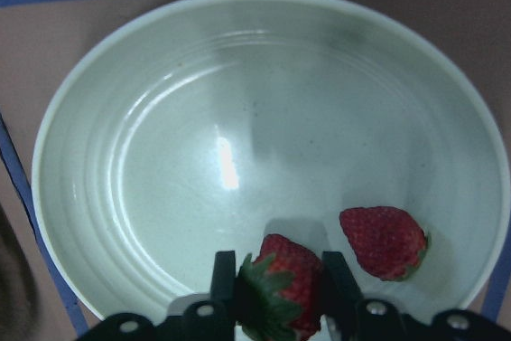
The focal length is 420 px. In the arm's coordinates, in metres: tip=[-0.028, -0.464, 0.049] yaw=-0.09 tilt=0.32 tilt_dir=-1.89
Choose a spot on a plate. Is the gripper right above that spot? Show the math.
Plate: at (134, 185)
Where the gripper would land: (280, 277)
Offset right in the image: about -0.069 m
Offset up in the image: about 0.014 m
Image right, in the arm's axes = (cos(yaw), sin(yaw)) = (cos(-0.09), sin(-0.09)) = (0.996, -0.090)
Image up, in the arm's axes = (-sin(yaw), cos(yaw)) = (0.090, 0.996)
Move = offset right * image right + offset up * image up = -0.069 * (0.996, -0.090) + 0.014 * (0.090, 0.996) = (-0.067, 0.020) m
Goal = tip + move = (-0.028, -0.464) + (-0.067, 0.020) = (-0.095, -0.444) m
Distance to move = sqrt((-0.067)^2 + 0.020^2) = 0.070 m
Lined up (within 0.02 m)? 0.070 >= 0.02, so no
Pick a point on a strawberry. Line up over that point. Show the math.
Strawberry: at (286, 296)
Where the gripper would land: (280, 277)
Offset right in the image: about 0.002 m
Offset up in the image: about 0.017 m, after correcting for the viewing angle (in raw pixels, the point is below the landing spot)
Image right, in the arm's axes = (cos(yaw), sin(yaw)) = (cos(-0.09), sin(-0.09)) = (0.996, -0.090)
Image up, in the arm's axes = (-sin(yaw), cos(yaw)) = (0.090, 0.996)
Move = offset right * image right + offset up * image up = 0.002 * (0.996, -0.090) + 0.017 * (0.090, 0.996) = (0.004, 0.017) m
Goal = tip + move = (-0.028, -0.464) + (0.004, 0.017) = (-0.024, -0.447) m
Distance to move = sqrt(0.004^2 + 0.017^2) = 0.017 m
Lined up before the move (within 0.02 m)? 0.017 < 0.02, so yes
